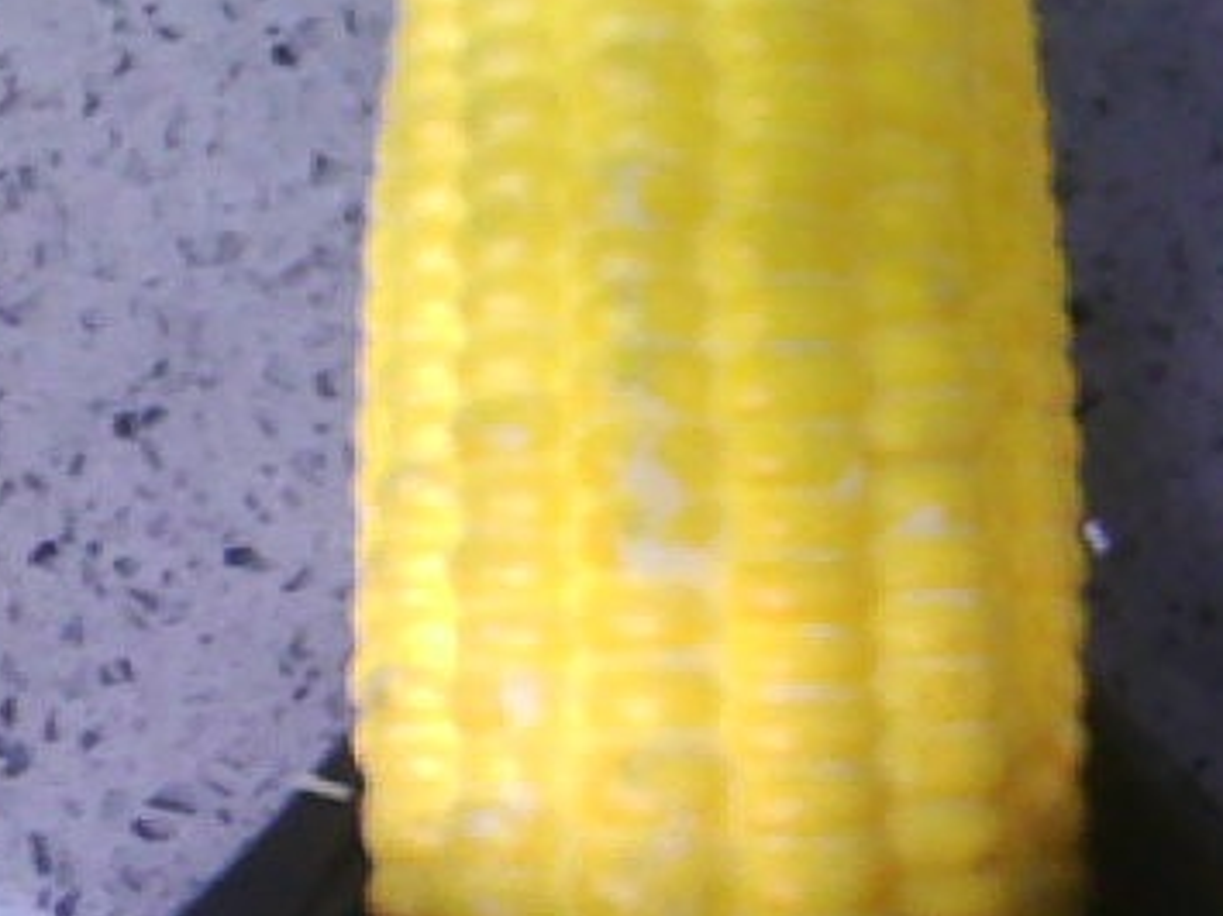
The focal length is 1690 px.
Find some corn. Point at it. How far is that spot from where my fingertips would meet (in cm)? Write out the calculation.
Where the fingertips would meet: at (752, 849), depth ≈ 11.7 cm
Corn: at (714, 611), depth ≈ 8.5 cm
Forward = object depth - fingertip depth = 8.5 - 11.7 = -3.2 cm
Right of the fingertips ≈ -0.3 cm
Down from the fingertips ≈ -2.0 cm
Distance = sqrt(forward^2 + right^2 + down^2) = sqrt((-3.2)^2 + (-0.3)^2 + (-2.0)^2) = 3.8 cm
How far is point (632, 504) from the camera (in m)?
0.087
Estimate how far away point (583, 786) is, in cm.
8.5
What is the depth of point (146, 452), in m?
0.135
